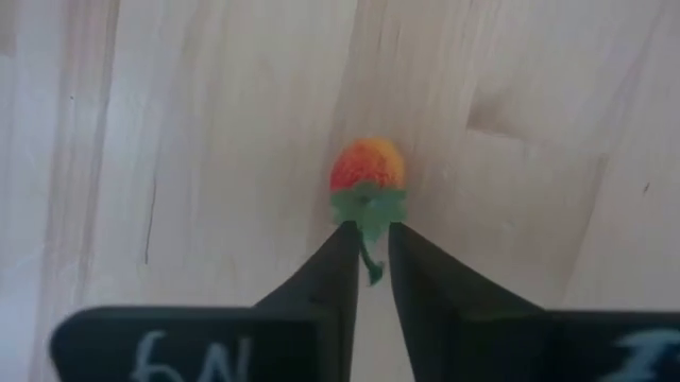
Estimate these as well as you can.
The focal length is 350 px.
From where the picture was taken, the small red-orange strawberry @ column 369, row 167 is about 113 millimeters away.
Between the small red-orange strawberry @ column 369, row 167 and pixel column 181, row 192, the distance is 74 millimeters.
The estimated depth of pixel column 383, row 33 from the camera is 117 millimeters.
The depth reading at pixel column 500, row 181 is 116 millimeters.
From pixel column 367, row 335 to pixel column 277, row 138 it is 80 millimeters.
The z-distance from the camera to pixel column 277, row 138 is 126 millimeters.
